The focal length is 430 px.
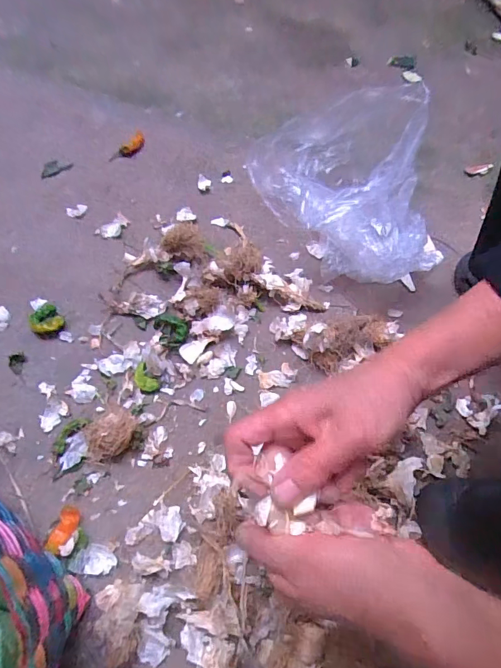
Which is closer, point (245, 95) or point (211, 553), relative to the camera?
point (211, 553)

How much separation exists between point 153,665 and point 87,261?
1.537 ft

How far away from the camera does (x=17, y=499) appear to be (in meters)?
0.45

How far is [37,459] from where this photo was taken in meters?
0.47

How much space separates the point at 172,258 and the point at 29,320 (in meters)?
0.20

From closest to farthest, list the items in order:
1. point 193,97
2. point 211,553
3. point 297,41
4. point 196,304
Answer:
point 211,553
point 196,304
point 193,97
point 297,41

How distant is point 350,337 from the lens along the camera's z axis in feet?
1.70

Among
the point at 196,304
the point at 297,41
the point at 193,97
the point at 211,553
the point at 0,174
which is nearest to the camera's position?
the point at 211,553

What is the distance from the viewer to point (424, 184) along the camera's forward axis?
0.70 metres

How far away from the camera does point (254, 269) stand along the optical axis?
0.55 meters

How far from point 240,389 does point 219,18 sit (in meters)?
0.81

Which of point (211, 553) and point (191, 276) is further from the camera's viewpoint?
point (191, 276)

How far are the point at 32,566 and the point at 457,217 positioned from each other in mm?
675

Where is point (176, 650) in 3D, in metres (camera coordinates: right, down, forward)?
(-0.070, 0.297, 0.402)

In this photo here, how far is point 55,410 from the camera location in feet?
1.62

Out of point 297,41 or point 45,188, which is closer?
point 45,188

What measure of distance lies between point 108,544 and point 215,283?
1.059 ft

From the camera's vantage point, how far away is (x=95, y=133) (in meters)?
0.68

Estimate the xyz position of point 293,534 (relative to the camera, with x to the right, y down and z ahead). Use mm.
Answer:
(27, 123, 263)

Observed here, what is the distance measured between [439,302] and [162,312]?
0.37 meters

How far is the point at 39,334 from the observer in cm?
53.3

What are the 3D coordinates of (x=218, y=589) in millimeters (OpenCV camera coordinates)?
(-30, 242, 406)

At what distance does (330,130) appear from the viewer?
625mm
